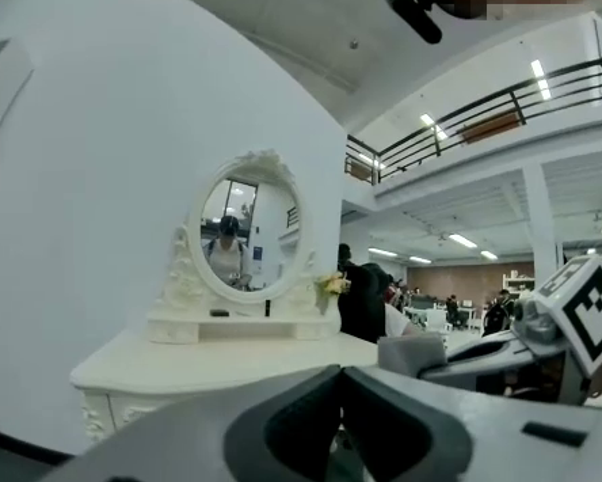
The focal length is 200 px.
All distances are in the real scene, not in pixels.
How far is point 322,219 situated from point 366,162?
10.201ft

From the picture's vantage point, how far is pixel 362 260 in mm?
4719

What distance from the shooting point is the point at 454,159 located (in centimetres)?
211.1

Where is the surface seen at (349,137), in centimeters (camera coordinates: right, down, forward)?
(82.2, -192.8, 355.1)

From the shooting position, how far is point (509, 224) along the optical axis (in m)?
2.843

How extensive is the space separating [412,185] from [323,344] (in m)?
2.878

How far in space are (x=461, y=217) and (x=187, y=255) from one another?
4.443 meters

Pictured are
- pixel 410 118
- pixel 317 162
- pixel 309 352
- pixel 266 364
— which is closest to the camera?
pixel 266 364

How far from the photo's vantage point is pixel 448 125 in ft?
8.463

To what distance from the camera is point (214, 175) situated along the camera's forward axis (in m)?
0.886

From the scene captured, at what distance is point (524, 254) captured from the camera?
11.896 feet

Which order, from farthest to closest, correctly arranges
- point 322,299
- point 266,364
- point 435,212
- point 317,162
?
point 435,212
point 317,162
point 322,299
point 266,364

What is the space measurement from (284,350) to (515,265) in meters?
6.845

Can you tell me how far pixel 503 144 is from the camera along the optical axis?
1.516 meters

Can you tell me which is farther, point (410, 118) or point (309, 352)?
point (410, 118)

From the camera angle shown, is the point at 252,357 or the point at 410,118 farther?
the point at 410,118

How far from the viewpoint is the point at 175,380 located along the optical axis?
0.384m

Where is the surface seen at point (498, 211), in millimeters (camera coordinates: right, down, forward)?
(3464, -660, 2630)

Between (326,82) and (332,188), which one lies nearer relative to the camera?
(332,188)

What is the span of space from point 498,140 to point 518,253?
15.550ft

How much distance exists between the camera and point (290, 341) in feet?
2.570

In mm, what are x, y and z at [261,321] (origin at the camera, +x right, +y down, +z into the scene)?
(-164, 309, 771)

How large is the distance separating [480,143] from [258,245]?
2.740 metres
